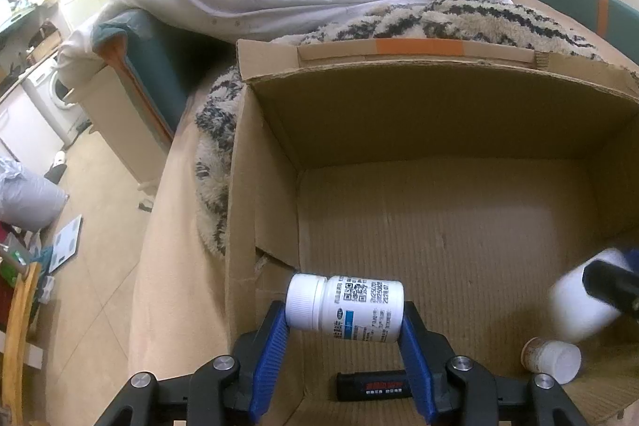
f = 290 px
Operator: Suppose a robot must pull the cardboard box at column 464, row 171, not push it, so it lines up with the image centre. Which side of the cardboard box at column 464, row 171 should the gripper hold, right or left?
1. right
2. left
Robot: 2. left
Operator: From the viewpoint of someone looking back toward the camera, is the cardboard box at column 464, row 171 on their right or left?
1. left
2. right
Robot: 1. left
